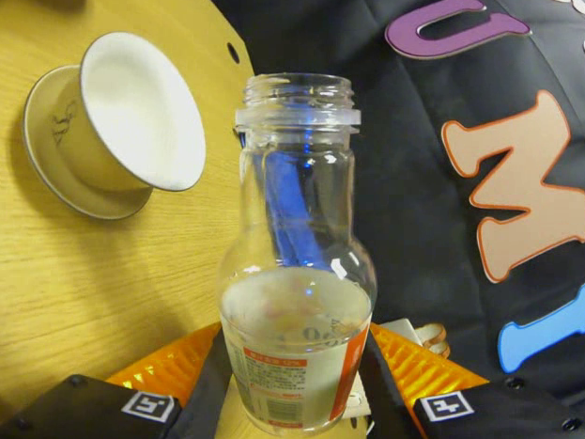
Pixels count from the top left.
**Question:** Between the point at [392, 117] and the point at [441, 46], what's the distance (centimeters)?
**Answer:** Approximately 22.6 cm

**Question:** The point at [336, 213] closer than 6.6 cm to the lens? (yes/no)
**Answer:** No

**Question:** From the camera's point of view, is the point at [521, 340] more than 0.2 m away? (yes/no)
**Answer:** Yes

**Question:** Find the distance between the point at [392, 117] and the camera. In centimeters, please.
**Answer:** Approximately 55.6 cm

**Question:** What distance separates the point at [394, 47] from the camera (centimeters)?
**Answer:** Approximately 53.8 cm

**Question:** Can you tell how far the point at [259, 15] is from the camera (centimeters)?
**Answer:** Approximately 64.1 cm

